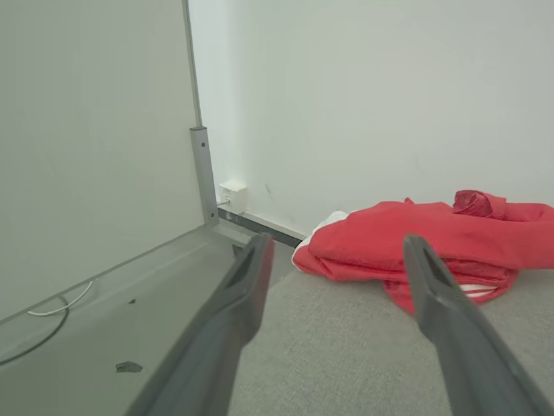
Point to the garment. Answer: <453, 240>
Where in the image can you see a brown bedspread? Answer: brown bedspread not found
